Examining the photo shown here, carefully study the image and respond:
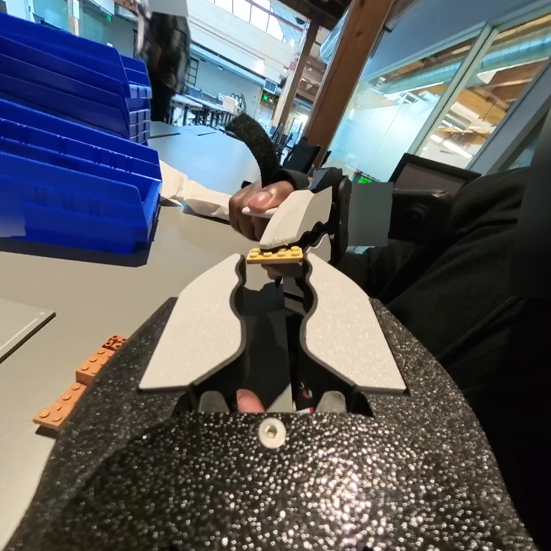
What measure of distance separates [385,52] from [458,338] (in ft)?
18.559

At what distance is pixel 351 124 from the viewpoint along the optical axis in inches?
178.67

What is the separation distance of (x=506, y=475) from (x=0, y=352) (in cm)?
39.5

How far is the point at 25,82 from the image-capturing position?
1.478 feet

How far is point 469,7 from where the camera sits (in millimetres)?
2334

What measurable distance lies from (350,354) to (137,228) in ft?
1.024

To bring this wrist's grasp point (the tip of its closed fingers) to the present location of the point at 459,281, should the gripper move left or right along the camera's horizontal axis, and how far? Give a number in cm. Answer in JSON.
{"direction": "right", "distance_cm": 21.2}

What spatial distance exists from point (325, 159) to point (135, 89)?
5.461 feet

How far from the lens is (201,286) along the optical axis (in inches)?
3.87

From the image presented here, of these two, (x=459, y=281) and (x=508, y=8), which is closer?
(x=459, y=281)

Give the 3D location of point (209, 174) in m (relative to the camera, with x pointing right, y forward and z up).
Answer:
(-0.253, 0.887, 0.389)

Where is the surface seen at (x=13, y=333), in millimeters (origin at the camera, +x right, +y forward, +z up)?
(-214, 189, -48)

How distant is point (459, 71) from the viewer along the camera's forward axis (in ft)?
7.301

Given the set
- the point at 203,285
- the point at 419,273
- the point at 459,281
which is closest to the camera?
the point at 203,285

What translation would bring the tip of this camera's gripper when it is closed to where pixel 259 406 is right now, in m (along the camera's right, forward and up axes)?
(-0.009, 0.001, -0.092)

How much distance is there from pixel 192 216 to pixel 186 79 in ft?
3.217

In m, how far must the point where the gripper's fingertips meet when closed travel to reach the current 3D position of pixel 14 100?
0.702

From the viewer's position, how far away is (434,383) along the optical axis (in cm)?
6.3

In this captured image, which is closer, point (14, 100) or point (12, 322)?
point (12, 322)

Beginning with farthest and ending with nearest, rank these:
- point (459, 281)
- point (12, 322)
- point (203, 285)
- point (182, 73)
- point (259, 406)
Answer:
point (182, 73)
point (459, 281)
point (12, 322)
point (259, 406)
point (203, 285)

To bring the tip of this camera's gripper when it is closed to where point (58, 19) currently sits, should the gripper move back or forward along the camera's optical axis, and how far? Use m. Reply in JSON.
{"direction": "forward", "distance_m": 4.292}

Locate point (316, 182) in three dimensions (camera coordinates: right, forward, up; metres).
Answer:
(0.029, 0.163, 0.065)

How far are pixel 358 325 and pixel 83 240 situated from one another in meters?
0.349

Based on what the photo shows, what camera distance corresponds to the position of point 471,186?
30.3 cm

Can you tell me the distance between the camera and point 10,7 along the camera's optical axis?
4118mm

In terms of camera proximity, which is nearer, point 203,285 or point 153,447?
point 153,447

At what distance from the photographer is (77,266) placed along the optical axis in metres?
0.272
